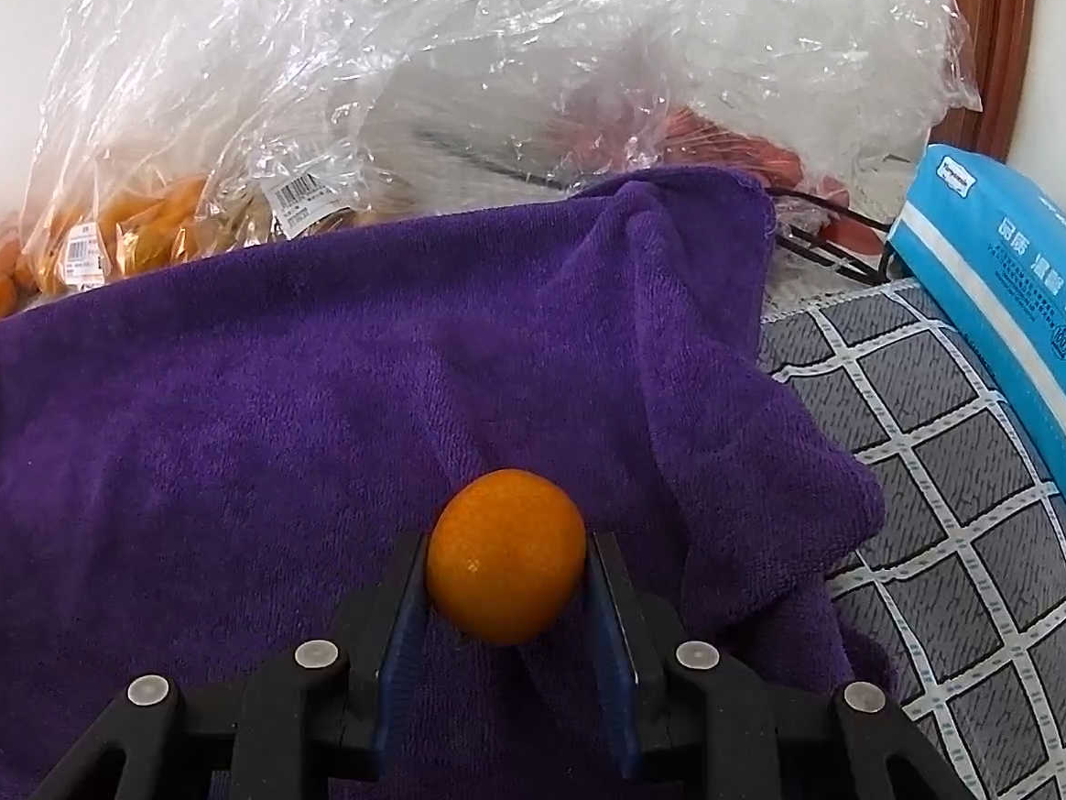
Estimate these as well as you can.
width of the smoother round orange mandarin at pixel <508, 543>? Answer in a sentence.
My estimate is 3.0 cm.
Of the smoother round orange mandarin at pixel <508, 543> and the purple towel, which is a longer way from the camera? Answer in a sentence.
The purple towel is more distant.
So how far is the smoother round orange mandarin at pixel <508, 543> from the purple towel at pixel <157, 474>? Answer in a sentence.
The distance is about 13.9 cm.
